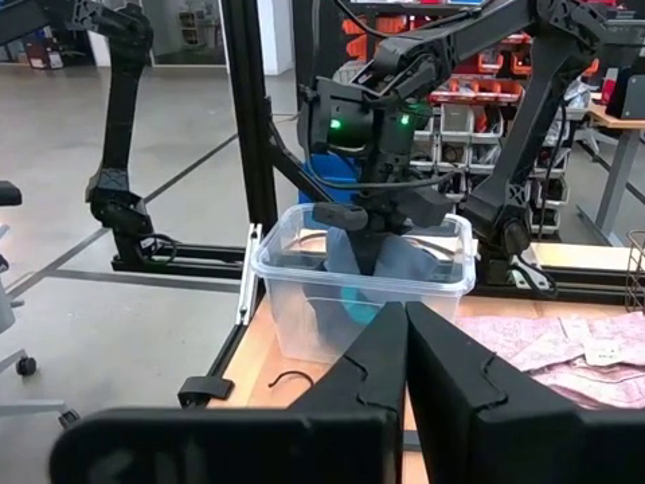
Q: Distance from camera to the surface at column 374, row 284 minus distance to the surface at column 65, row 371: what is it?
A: about -4.1 ft
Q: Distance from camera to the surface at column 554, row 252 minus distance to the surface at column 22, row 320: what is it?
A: about -4.2 ft
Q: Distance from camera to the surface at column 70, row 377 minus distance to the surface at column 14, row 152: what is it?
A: about -7.8 ft
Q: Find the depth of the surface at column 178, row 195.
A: about 10.4 ft
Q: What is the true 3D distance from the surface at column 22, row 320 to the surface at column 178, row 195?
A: about 4.5 ft
